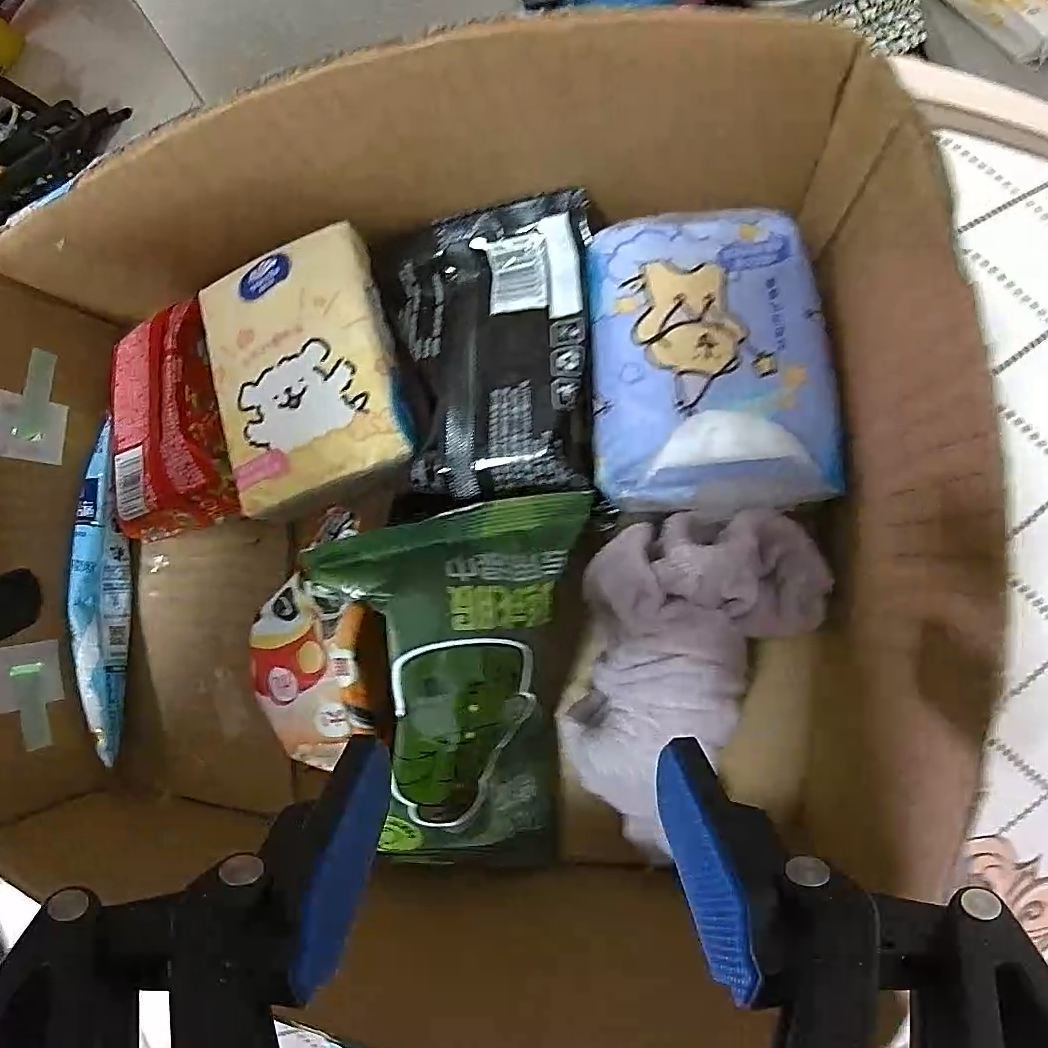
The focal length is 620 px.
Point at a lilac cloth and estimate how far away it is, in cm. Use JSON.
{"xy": [687, 634], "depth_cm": 15.8}
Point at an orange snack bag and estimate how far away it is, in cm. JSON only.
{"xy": [307, 674], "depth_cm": 18.7}
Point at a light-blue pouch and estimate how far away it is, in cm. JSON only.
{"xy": [97, 594], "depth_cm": 22.8}
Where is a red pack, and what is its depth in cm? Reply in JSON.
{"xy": [167, 424], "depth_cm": 20.2}
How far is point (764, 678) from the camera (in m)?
0.20
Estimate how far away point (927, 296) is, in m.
0.10
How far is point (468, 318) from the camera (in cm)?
18.9
